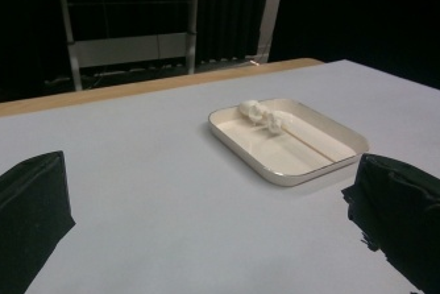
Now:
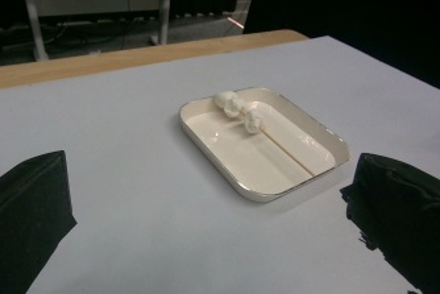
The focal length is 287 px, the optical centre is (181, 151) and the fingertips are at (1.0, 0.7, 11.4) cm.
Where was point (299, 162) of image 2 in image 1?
[322, 155]
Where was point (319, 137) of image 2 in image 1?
[339, 134]
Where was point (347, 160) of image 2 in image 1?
[366, 149]
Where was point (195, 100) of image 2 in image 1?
[222, 109]
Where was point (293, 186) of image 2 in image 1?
[316, 169]
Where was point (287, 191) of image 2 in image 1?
[312, 174]
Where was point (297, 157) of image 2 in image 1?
[319, 149]
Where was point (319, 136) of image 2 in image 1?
[339, 133]
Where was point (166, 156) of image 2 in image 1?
[198, 153]
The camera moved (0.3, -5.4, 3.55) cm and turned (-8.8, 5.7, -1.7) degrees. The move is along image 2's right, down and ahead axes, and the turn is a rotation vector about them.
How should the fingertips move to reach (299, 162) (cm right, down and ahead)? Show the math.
Match in image 1: (322, 155)
Lens distortion: small
With the camera's turn undone = (322, 155) rotated by (8.8, -5.7, 1.7) degrees = (290, 115)
Parallax in y = 115 - 162 = -47 px
Pixels from centre = 115 - 151 = -36 px
Depth = (focal length * move down - pixels from centre * move ahead) / parallax = (287 * (-5.4) - (-36) * 3.55) / (-47) = (-1549.8 - (-127.8)) / (-47) = -1422 / (-47) = 30.3 cm
Right of the camera = (x - centre x) * depth / focal length = (299 - 181) * 30.3 / 287 = 12.5 cm
Down from the camera = (y - centre y) * depth / focal length = (162 - 151) * 30.3 / 287 = 1.2 cm
From the fingertips = (right, down, depth) - fingertips = (12.5, 1.2, 30.3) - (1.0, 0.7, 11.4) = (11.5, 0.5, 18.9) cm
Between the fingers? no
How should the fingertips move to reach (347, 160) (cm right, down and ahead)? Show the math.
Match in image 1: (366, 149)
Lens distortion: small
With the camera's turn undone = (366, 149) rotated by (8.8, -5.7, 1.7) degrees = (330, 111)
Parallax in y = 111 - 160 = -49 px
Pixels from centre = 111 - 151 = -40 px
Depth = (focal length * move down - pixels from centre * move ahead) / parallax = (287 * (-5.4) - (-40) * 3.55) / (-49) = (-1549.8 - (-142)) / (-49) = -1407.8 / (-49) = 28.7 cm
Right of the camera = (x - centre x) * depth / focal length = (347 - 181) * 28.7 / 287 = 16.6 cm
Down from the camera = (y - centre y) * depth / focal length = (160 - 151) * 28.7 / 287 = 0.9 cm
From the fingertips = (right, down, depth) - fingertips = (16.6, 0.9, 28.7) - (1.0, 0.7, 11.4) = (15.6, 0.2, 17.3) cm
Between the fingers? no
